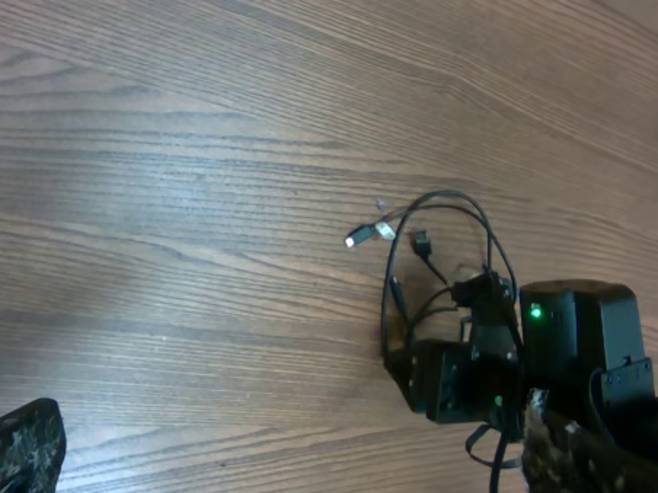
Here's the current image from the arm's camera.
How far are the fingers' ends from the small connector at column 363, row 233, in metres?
0.390
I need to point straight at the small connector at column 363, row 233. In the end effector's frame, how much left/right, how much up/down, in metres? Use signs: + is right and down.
0.061, 0.110
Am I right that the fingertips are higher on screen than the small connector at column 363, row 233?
no
